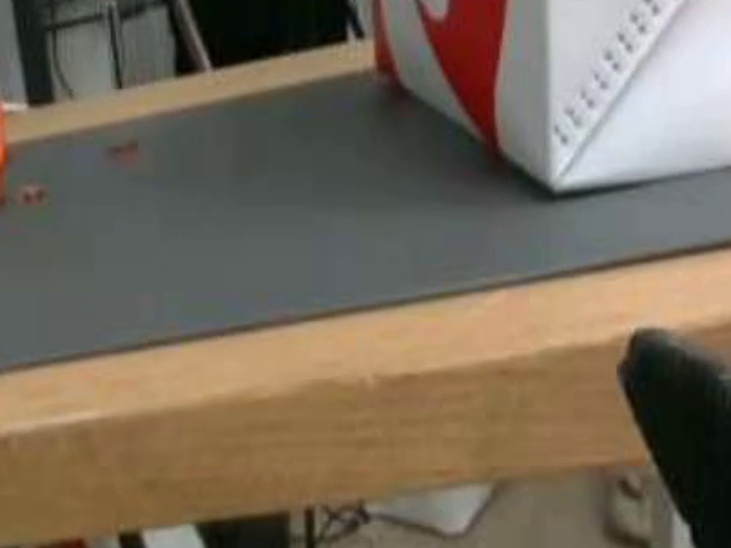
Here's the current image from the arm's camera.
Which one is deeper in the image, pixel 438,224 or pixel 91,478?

Pixel 438,224

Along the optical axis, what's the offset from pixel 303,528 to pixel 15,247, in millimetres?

-1343 millimeters

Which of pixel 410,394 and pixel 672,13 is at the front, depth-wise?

Pixel 410,394

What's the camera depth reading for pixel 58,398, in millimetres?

187 millimeters

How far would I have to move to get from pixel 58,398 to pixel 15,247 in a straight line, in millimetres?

138 millimeters

